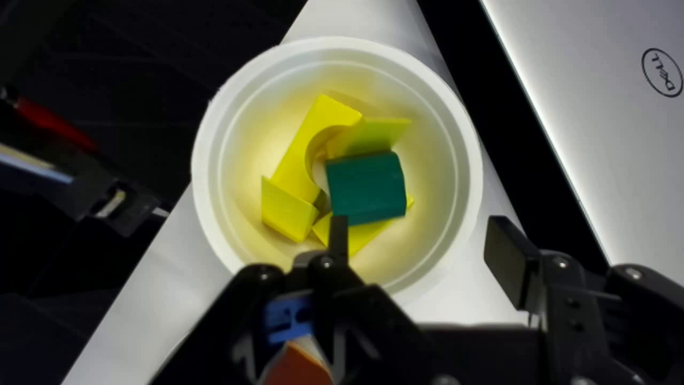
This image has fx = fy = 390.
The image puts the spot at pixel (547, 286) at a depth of 10.2 centimetres.
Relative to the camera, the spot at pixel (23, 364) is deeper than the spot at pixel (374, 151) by 66.3 centimetres.
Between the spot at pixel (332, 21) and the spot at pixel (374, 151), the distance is 11.0 centimetres.
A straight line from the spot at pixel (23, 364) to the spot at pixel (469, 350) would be 118.3 centimetres long.
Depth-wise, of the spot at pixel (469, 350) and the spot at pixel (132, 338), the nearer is the spot at pixel (469, 350).
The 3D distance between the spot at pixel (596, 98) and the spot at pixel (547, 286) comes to 17.9 centimetres.
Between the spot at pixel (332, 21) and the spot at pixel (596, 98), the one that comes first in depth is the spot at pixel (596, 98).
